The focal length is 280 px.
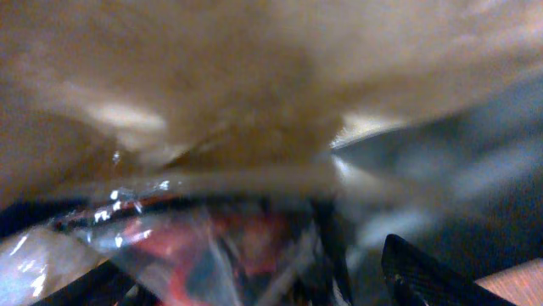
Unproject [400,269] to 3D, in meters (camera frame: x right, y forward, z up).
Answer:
(0.039, 0.083, -0.035)

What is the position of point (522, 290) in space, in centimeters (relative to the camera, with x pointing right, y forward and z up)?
(16.4, 17.9, -9.0)

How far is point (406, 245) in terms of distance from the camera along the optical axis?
0.083 m

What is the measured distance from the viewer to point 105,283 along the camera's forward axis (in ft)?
0.217

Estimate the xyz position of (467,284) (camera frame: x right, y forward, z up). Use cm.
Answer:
(4.4, 6.1, -2.9)

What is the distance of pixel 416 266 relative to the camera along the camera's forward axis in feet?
0.243

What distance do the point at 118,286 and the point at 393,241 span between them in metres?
0.082

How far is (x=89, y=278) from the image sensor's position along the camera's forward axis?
2.59 inches

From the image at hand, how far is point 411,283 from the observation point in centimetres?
7.7

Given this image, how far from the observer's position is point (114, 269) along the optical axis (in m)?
0.071

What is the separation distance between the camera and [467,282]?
6.2 centimetres

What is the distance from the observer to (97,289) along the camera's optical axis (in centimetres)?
6.4

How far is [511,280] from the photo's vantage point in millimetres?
175
